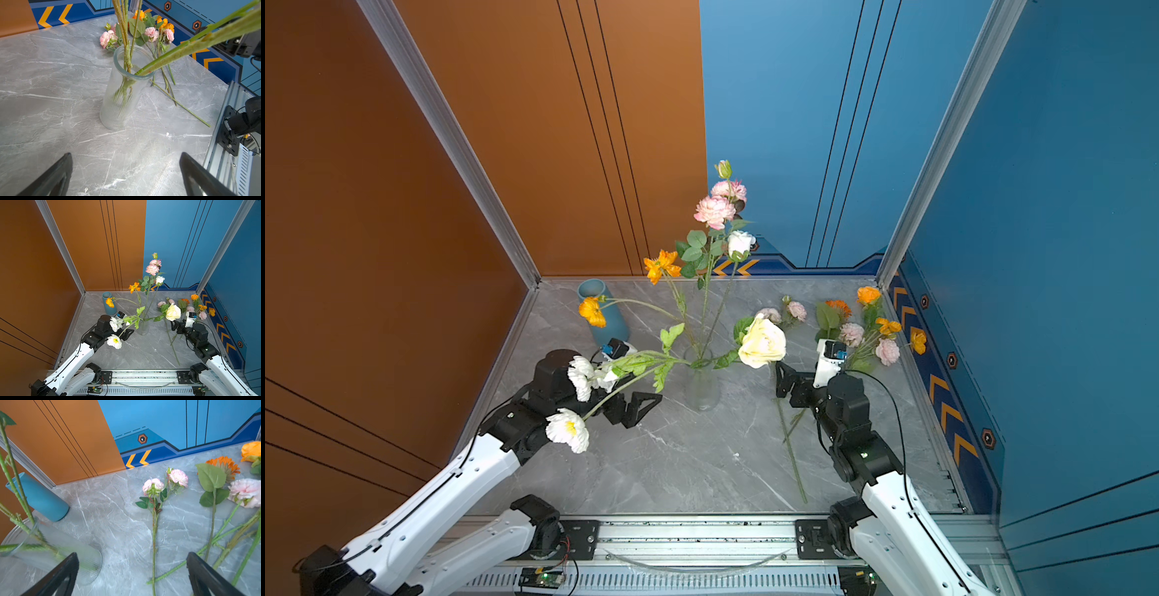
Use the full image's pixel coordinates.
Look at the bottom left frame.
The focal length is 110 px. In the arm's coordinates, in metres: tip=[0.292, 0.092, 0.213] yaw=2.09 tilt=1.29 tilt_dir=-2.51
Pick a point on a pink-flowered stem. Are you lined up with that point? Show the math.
Pink-flowered stem: pixel (154, 527)
Going straight down, the gripper lands at: (165, 592)
Gap right in the picture ≈ 0.000 m
Gap up in the picture ≈ 0.133 m
Picture right, in the arm's axes = (cos(yaw), sin(yaw)) = (cos(2.09), sin(2.09)) = (-0.496, 0.868)
Picture up, in the arm's axes = (-sin(yaw), cos(yaw)) = (-0.868, -0.496)
Move = gap right × picture right + gap up × picture up = 0.000 × (-0.496, 0.868) + 0.133 × (-0.868, -0.496) = (-0.115, -0.066) m
Goal = tip + move = (0.292, 0.092) + (-0.115, -0.066) = (0.177, 0.026) m
Distance to move = √((-0.115)² + (-0.066)²) = 0.133 m
Lined up (within 0.02 m)? 0.133 ≥ 0.02, so no
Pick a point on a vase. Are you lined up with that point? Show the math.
Vase: pixel (47, 557)
Going straight down, the gripper lands at: (165, 592)
Gap right in the picture ≈ -0.186 m
Gap up in the picture ≈ 0.039 m
Picture right, in the arm's axes = (cos(yaw), sin(yaw)) = (cos(2.09), sin(2.09)) = (-0.496, 0.868)
Picture up, in the arm's axes = (-sin(yaw), cos(yaw)) = (-0.868, -0.496)
Move = gap right × picture right + gap up × picture up = -0.186 × (-0.496, 0.868) + 0.039 × (-0.868, -0.496) = (0.058, -0.181) m
Goal = tip + move = (0.292, 0.092) + (0.058, -0.181) = (0.350, -0.089) m
Distance to move = √(0.058² + (-0.181)²) = 0.190 m
Lined up (within 0.02 m)? 0.190 ≥ 0.02, so no
